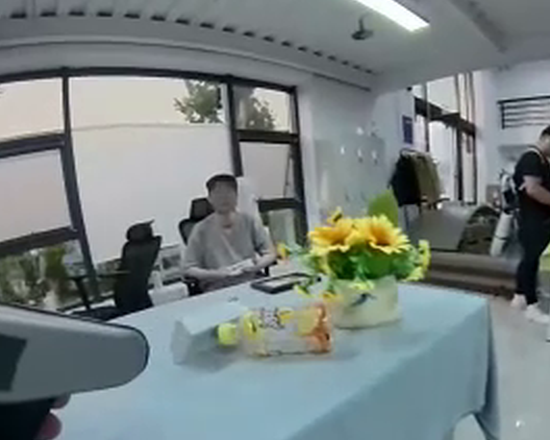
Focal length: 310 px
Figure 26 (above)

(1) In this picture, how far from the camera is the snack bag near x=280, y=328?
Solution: 0.38 metres
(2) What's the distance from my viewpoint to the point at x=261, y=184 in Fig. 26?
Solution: 4.01 metres
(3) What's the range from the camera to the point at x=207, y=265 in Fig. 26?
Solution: 2.06 metres
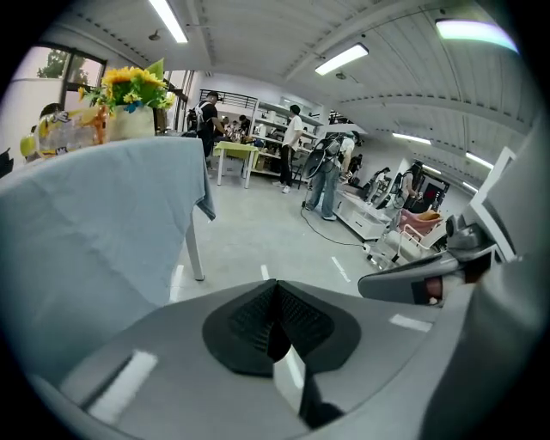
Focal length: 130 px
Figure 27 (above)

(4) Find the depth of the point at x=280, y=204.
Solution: 2.06 metres
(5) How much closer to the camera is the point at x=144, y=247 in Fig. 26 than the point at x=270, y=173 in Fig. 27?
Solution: 0.87 metres
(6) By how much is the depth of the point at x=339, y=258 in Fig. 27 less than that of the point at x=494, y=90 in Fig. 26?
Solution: 3.57 metres
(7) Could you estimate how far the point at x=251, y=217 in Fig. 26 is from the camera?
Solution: 2.22 metres
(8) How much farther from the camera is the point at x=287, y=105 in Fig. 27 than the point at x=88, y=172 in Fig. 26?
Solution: 1.61 metres
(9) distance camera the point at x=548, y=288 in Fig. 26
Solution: 2.53 metres
